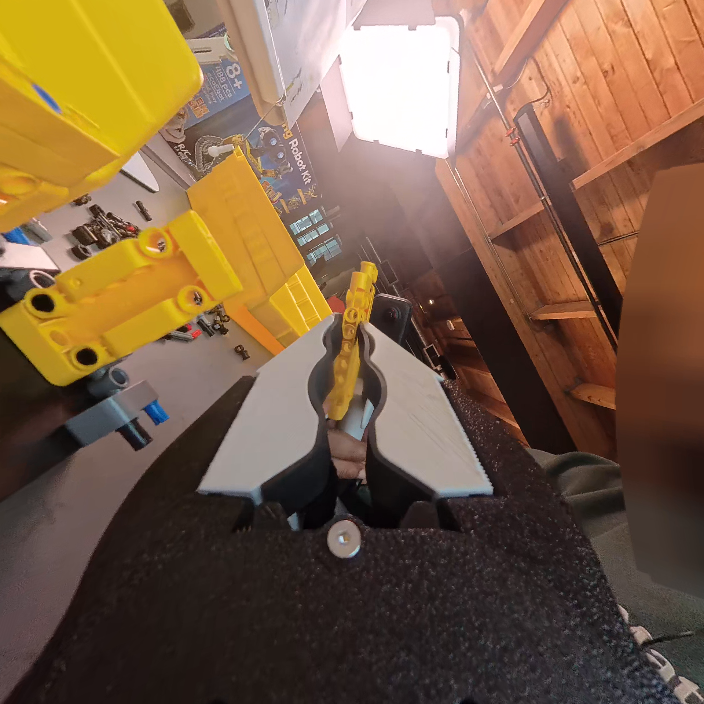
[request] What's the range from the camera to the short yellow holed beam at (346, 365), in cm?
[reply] Maybe 14.1 centimetres.
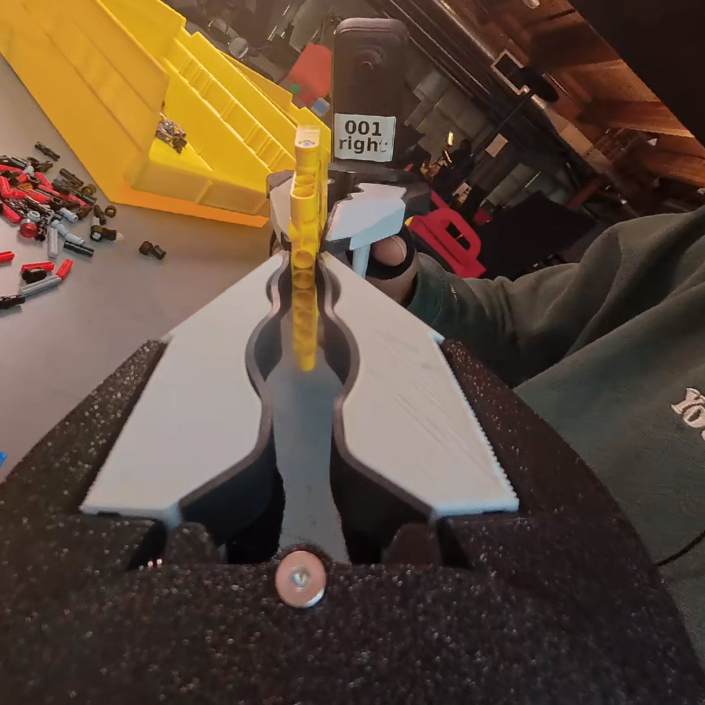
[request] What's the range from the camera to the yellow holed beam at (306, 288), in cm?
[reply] Maybe 13.7 centimetres.
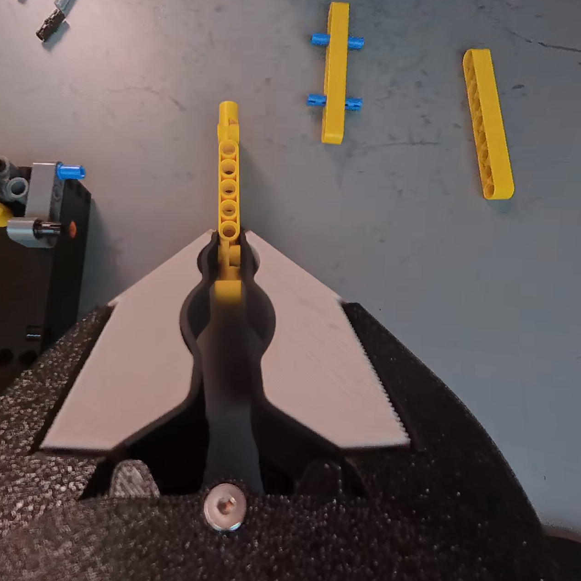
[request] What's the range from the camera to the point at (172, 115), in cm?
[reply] Maybe 15.8 centimetres.
